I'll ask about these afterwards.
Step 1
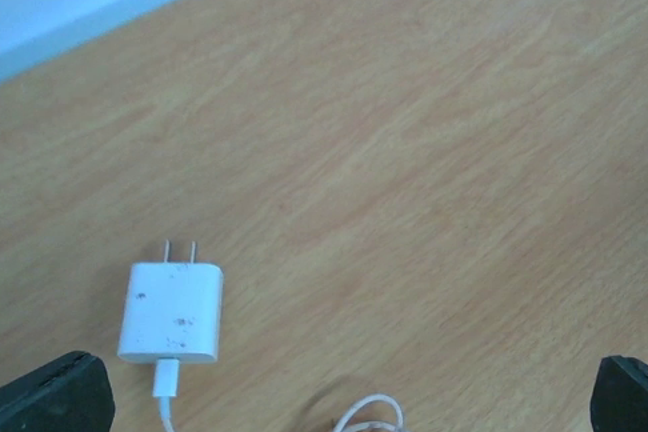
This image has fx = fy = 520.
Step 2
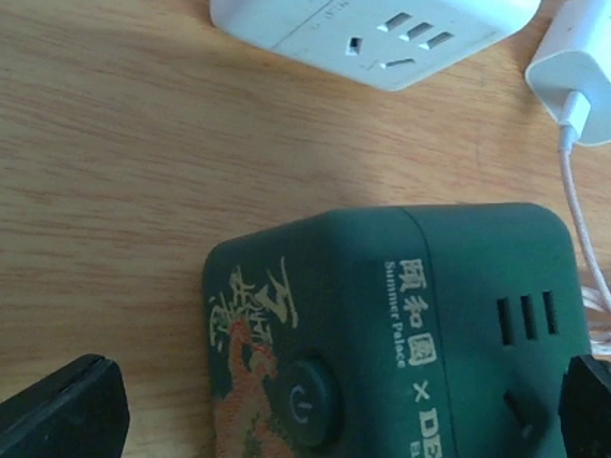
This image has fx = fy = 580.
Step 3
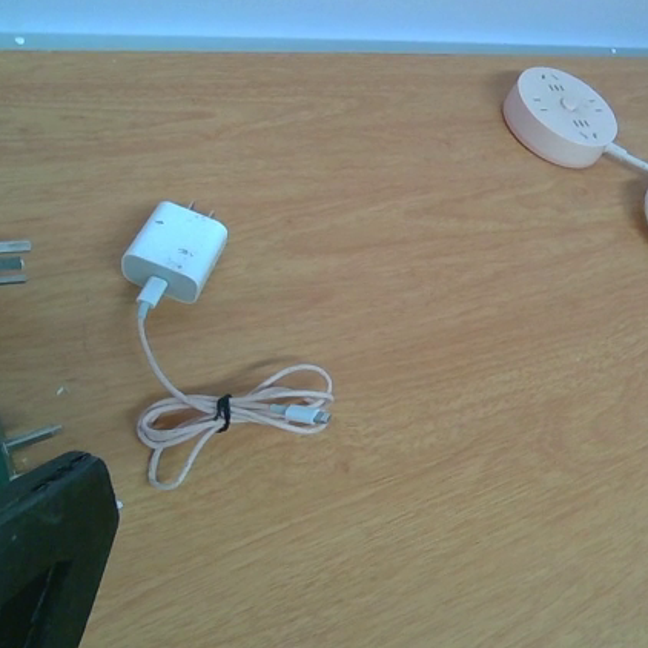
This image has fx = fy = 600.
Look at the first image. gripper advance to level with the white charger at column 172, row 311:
4.6 inches
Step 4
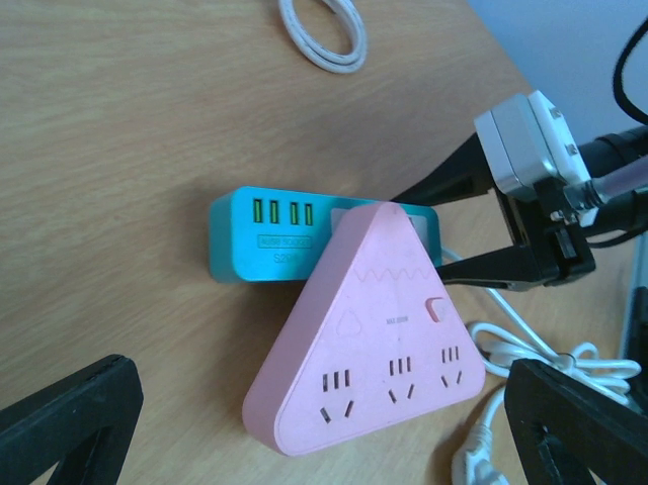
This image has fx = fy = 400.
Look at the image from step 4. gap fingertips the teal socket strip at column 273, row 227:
4.7 inches
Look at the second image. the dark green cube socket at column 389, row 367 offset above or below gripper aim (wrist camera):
0.5 inches up
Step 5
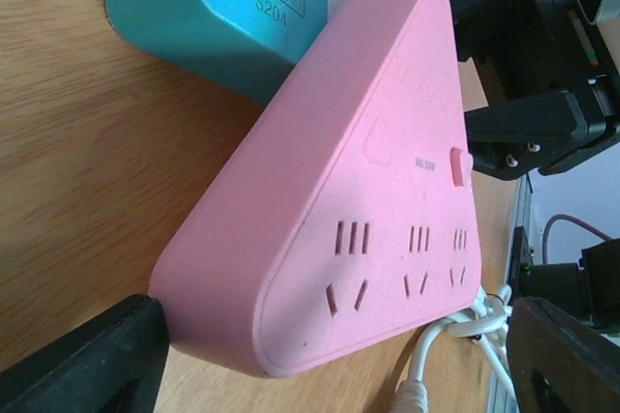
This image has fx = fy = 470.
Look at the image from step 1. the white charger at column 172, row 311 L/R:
Left
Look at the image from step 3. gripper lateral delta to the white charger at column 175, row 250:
4.6 inches to the left
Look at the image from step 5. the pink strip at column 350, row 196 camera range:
4.2 inches
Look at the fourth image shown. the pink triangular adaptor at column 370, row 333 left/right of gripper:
Right
